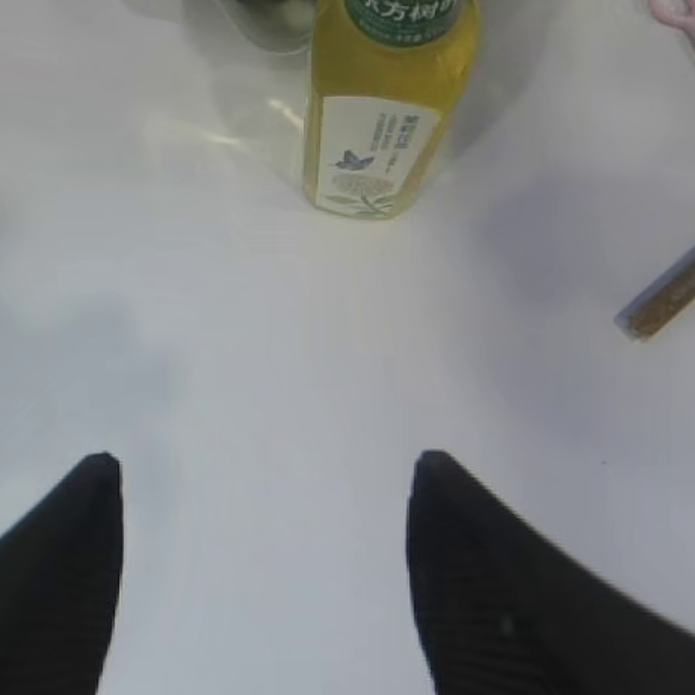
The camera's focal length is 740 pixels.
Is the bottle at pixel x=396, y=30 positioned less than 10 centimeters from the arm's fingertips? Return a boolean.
false

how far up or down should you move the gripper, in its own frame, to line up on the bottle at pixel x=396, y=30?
7.0 centimeters up

